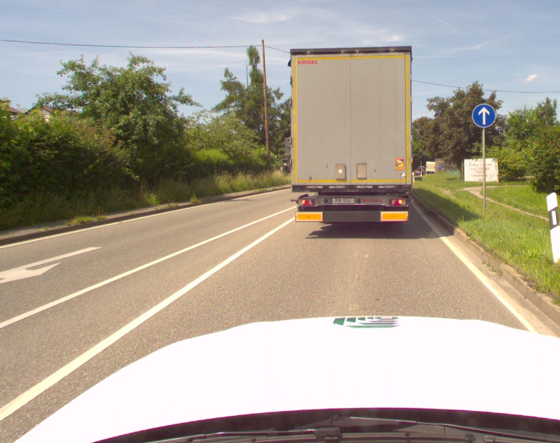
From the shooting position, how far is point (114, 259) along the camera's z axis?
7.53 metres

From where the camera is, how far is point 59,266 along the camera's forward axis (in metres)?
7.28

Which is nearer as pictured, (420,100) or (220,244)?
(420,100)

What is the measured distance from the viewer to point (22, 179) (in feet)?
41.0

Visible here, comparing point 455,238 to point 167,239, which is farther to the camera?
point 167,239

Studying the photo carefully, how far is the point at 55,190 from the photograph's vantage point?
13.5 meters

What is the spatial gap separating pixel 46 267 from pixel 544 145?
19669 millimetres

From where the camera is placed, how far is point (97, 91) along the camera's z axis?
17.6 meters

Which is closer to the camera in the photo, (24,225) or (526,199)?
(24,225)

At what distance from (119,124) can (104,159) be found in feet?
5.93

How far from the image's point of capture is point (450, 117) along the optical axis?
3225cm

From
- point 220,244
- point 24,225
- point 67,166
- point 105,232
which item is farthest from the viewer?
point 67,166

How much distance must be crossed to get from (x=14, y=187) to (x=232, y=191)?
1224 centimetres

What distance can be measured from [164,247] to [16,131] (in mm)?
6044

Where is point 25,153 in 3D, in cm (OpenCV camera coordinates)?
(-638, -183, 1175)

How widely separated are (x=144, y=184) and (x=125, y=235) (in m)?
8.33

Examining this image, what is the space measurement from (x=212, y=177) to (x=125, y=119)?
6.94 meters

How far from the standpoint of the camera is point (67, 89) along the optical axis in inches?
676

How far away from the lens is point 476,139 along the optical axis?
105 ft

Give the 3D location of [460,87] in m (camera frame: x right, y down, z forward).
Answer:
(16.63, -12.12, 33.39)

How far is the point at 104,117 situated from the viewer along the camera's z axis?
17490 mm

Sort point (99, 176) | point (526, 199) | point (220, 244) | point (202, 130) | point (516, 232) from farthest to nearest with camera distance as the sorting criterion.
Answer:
point (202, 130), point (526, 199), point (99, 176), point (220, 244), point (516, 232)

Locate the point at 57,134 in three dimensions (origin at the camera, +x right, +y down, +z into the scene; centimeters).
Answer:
(-640, -266, 1324)
